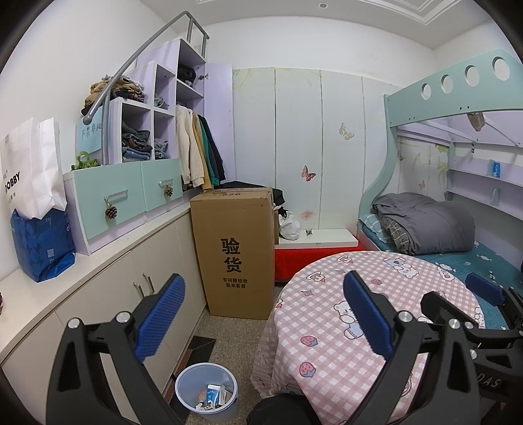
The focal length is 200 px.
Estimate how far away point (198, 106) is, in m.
1.462
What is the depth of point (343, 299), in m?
0.422
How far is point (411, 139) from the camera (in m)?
1.439
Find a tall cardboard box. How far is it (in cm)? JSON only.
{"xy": [233, 222], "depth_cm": 106.4}
